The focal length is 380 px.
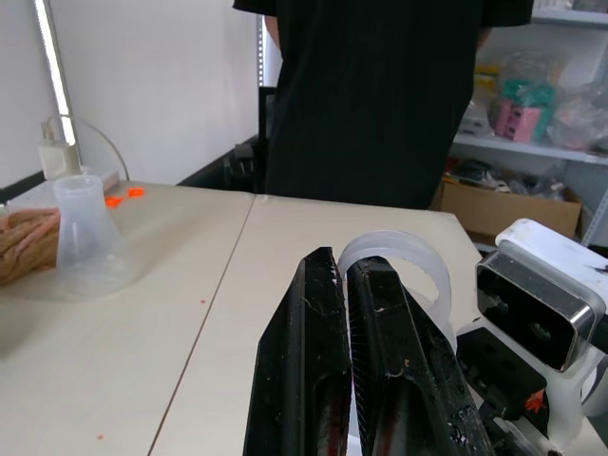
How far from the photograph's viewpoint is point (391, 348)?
63 mm

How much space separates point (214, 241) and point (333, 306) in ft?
1.70

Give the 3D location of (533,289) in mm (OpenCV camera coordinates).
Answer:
(84, 22, 135)

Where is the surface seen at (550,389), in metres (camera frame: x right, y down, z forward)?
(0.103, 0.067, 0.154)

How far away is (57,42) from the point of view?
870mm

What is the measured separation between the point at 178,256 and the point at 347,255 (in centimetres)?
44.3

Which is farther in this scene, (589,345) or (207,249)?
(207,249)

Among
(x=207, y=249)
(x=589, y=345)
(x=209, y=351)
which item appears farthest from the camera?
(x=207, y=249)

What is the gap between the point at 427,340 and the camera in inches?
2.64

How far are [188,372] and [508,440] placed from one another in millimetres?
284

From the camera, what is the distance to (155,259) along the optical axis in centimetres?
51.2

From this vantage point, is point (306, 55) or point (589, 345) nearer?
point (589, 345)

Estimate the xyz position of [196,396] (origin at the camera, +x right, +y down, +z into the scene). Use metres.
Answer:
(-0.095, 0.149, 0.334)

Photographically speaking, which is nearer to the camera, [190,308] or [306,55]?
[190,308]

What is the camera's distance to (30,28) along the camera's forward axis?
81.8 centimetres

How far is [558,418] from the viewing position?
162 millimetres

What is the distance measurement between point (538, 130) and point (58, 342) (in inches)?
65.95

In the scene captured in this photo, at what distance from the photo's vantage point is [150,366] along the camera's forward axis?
0.36 m

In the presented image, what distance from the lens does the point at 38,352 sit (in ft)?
1.18

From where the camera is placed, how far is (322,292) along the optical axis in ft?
0.24

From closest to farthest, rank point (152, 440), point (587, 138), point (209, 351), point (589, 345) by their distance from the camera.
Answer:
point (589, 345)
point (152, 440)
point (209, 351)
point (587, 138)

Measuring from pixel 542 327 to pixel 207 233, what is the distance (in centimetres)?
51.3

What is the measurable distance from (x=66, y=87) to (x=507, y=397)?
109.8 cm
